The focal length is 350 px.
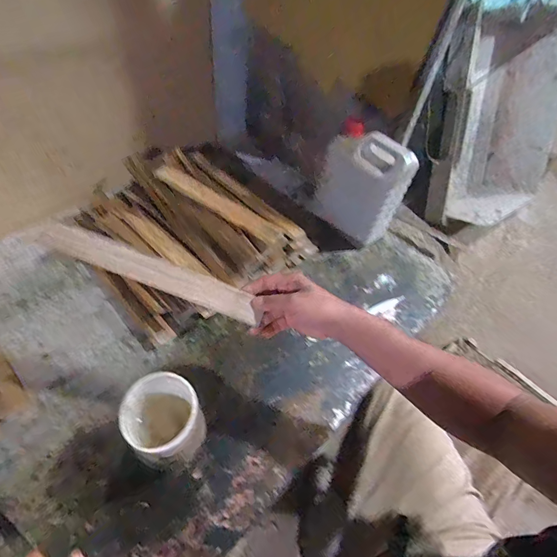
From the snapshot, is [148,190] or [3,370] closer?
[3,370]

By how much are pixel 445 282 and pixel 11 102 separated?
955 millimetres

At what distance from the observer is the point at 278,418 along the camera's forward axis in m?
0.572

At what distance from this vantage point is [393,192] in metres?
0.709

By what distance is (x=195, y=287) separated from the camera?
1.542 feet

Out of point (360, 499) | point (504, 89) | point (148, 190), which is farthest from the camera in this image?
point (504, 89)

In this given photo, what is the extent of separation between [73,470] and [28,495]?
5.5cm

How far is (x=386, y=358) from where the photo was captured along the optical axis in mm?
460

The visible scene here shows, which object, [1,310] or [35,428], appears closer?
[35,428]

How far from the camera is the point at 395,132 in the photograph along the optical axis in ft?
2.386

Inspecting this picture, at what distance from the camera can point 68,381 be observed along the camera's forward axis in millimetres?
565

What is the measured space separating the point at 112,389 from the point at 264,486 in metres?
0.282

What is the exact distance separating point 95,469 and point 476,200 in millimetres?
1332

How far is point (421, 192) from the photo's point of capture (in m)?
1.111

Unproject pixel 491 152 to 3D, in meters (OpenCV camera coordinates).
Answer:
(0.732, -0.437, 1.232)

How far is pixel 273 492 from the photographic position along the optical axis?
502 mm

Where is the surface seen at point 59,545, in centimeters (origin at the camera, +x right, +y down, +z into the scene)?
(-27.2, 32.9, 43.5)

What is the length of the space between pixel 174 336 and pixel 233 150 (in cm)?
61.5

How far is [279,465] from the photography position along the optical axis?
52.6 cm

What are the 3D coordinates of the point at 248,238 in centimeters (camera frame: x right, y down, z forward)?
(-5.6, -7.5, 64.0)

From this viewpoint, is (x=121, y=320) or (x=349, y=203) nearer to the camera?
(x=121, y=320)

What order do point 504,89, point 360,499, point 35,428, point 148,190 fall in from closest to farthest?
point 35,428 < point 360,499 < point 148,190 < point 504,89

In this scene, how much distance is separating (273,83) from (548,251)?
3.646 ft
